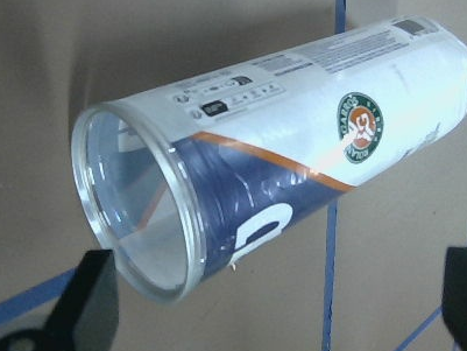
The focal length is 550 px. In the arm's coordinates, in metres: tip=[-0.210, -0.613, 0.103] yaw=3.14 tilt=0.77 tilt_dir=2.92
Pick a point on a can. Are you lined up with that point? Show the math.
Can: at (198, 167)
Spot straight below the gripper: (218, 221)
Offset right in the image ~ -0.002 m
Offset up in the image ~ 0.018 m
Image right, in the arm's axes = (cos(yaw), sin(yaw)) = (cos(3.14), sin(3.14)) = (-1.000, 0.002)
Image up, in the arm's axes = (-sin(yaw), cos(yaw)) = (-0.002, -1.000)
Move = offset right * image right + offset up * image up = -0.002 * (-1.000, 0.002) + 0.018 * (-0.002, -1.000) = (0.002, -0.018) m
Goal = tip + move = (-0.210, -0.613) + (0.002, -0.018) = (-0.208, -0.631) m
Length of the move = sqrt(0.002**2 + (-0.018)**2) = 0.018 m
Lined up (within 0.02 m)? 0.018 < 0.02, so yes
